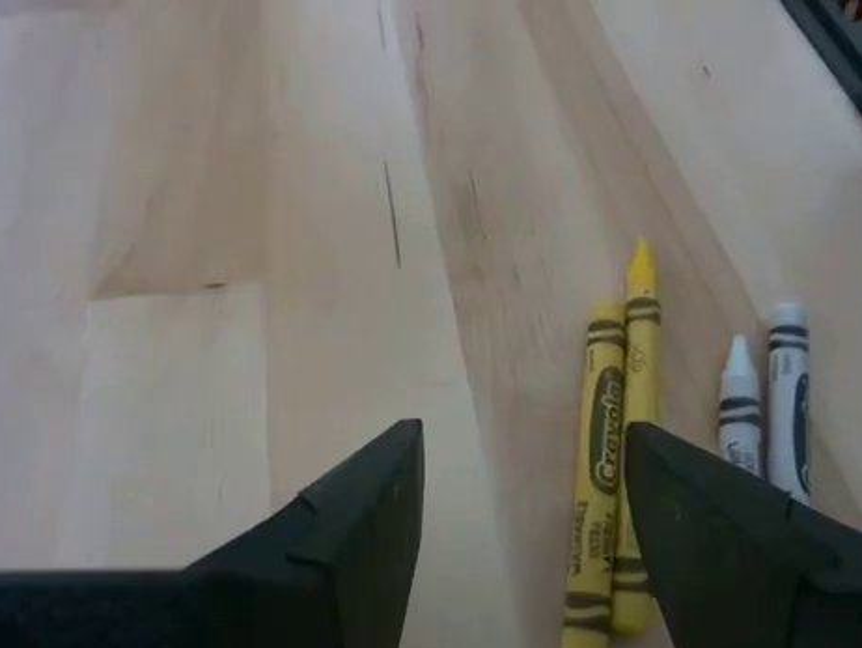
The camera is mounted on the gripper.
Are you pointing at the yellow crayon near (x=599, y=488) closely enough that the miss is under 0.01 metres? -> no
